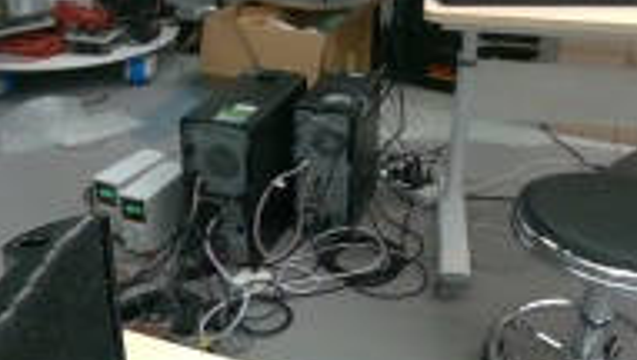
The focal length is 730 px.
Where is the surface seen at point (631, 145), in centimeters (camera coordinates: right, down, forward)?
(107.1, -11.8, 246.8)

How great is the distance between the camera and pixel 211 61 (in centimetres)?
278.5

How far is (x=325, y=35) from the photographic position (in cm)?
251.0

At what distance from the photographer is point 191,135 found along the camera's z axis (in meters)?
1.63

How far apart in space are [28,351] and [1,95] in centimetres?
303.5

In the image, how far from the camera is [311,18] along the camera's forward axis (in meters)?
2.84

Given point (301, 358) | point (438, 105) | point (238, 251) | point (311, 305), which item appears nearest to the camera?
point (301, 358)

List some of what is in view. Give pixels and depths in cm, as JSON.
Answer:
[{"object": "stool", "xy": [605, 231], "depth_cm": 103.5}]

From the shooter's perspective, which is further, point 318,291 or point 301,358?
point 318,291

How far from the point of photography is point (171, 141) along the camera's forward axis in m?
2.42

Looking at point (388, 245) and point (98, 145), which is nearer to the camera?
point (388, 245)

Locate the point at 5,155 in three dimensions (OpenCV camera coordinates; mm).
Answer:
(-999, -77, 2328)

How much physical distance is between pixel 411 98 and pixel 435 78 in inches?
6.00

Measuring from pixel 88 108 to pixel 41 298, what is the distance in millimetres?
2778

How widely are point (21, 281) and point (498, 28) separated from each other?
51.28 inches

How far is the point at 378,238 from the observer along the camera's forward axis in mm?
1825

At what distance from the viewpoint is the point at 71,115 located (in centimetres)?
262.6

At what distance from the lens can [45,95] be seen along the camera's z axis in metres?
2.86
